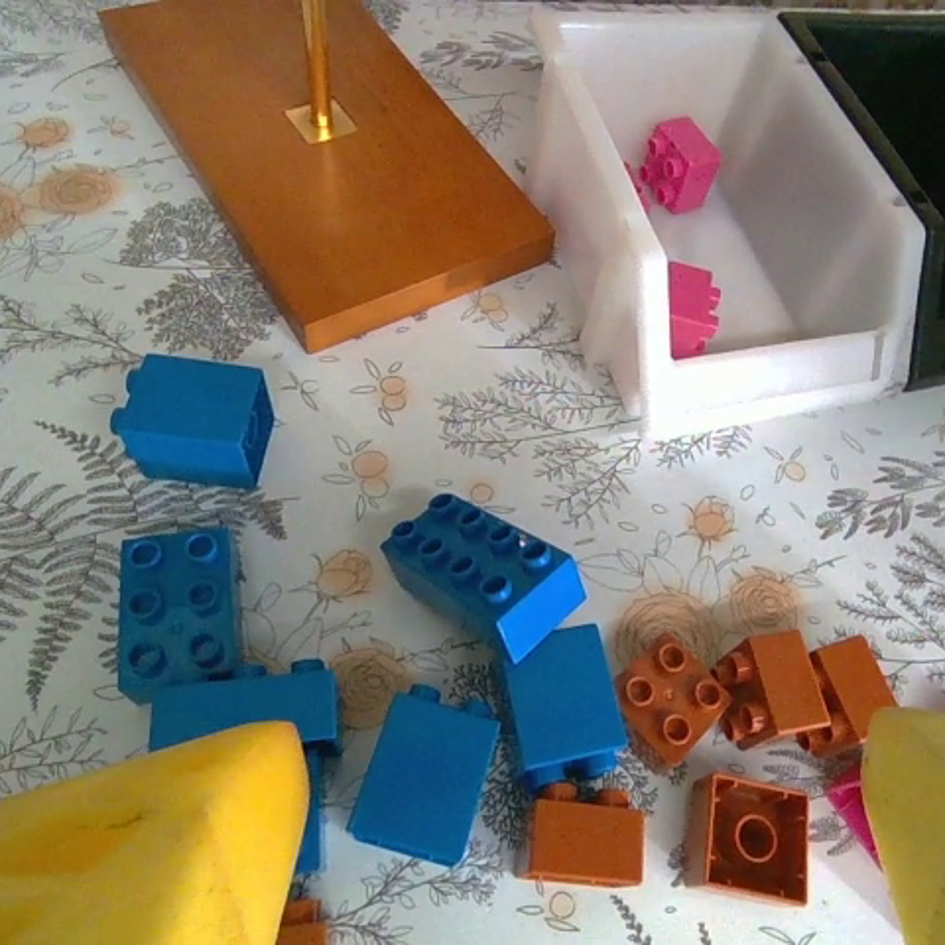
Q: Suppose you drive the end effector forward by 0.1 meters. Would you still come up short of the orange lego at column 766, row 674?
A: yes
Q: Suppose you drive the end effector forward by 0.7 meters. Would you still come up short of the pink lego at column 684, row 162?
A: no
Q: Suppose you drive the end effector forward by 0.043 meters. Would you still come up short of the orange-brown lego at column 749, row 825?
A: yes
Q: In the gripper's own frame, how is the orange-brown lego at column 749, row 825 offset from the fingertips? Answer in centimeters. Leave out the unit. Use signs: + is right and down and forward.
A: +5.2, +12.6, +9.3
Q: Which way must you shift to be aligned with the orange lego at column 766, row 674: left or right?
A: right
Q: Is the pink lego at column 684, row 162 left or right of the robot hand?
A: right
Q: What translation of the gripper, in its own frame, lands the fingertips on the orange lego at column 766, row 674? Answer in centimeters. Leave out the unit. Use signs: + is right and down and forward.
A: +6.0, +9.1, +12.2
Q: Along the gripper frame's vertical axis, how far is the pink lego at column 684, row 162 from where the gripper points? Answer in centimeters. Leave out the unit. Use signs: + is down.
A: -4.6
